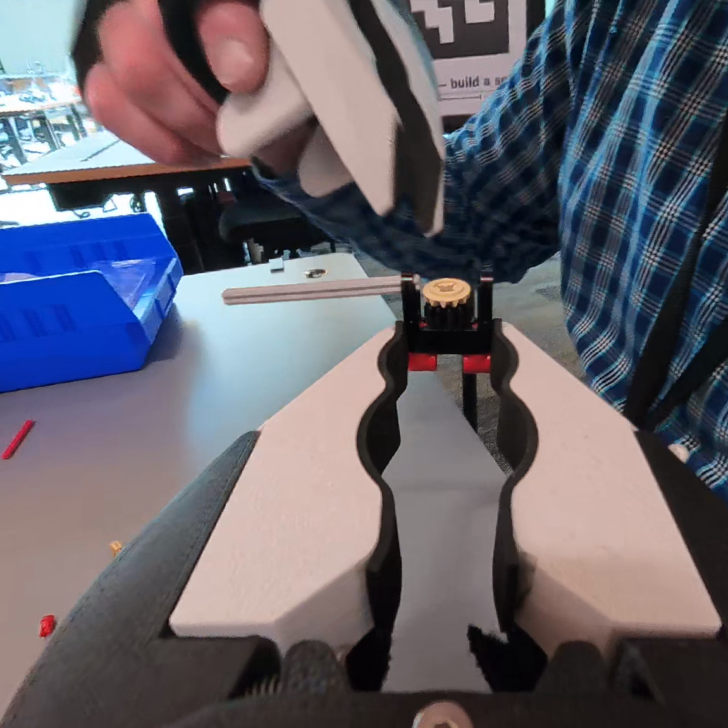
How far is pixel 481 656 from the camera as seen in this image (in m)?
0.23

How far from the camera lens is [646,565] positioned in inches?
2.48

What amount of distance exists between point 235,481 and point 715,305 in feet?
0.71

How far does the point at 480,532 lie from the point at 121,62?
0.888 ft

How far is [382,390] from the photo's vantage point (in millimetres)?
105

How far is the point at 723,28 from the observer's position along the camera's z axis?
7.88 inches

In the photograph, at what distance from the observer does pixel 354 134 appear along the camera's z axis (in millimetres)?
140

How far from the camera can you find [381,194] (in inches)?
5.47

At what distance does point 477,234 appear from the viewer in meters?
0.42

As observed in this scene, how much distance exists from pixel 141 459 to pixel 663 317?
366mm

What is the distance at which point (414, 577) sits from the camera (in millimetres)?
274

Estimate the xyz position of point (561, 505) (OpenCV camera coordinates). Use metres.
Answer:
(0.031, 0.022, 0.074)

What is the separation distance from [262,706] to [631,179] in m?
0.29

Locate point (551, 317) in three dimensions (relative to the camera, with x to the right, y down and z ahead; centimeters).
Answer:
(84.3, -20.3, 216.5)

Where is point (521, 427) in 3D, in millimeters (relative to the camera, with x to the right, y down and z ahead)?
(31, 13, 94)

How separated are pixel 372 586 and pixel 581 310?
306 millimetres

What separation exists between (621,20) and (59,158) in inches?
78.15

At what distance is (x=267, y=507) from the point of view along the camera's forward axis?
0.267ft
